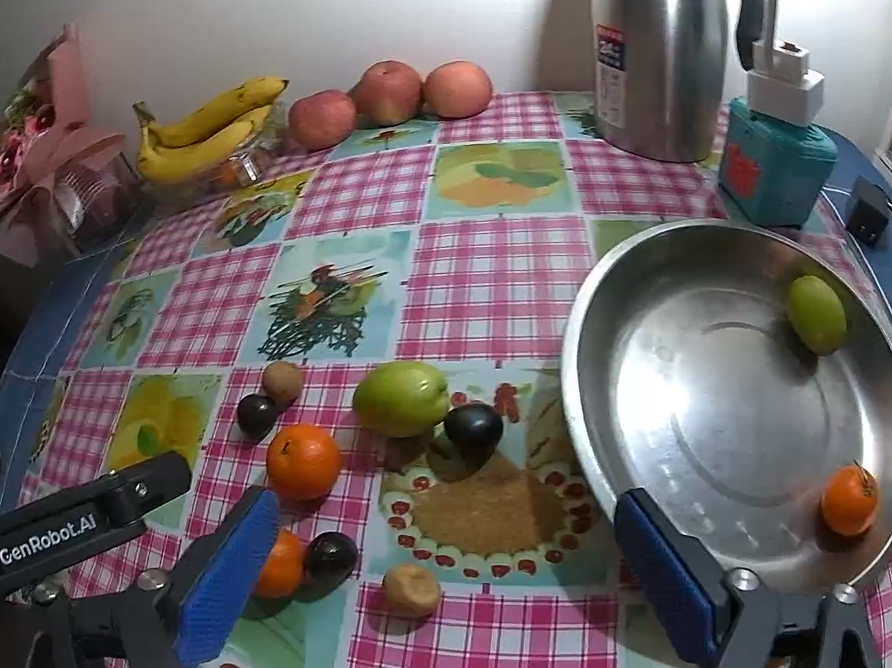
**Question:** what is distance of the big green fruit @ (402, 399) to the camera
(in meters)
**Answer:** 0.192 meters.

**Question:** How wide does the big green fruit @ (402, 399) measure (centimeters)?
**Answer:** 4.8 centimeters.

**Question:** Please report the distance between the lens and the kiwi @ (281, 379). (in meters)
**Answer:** 0.228 meters.

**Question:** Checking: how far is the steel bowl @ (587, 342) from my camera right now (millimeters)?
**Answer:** 197 millimeters.

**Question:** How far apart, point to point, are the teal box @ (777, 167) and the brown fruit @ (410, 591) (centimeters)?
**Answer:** 34.4 centimeters.

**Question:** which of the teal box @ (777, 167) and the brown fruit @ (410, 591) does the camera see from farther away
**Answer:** The teal box.

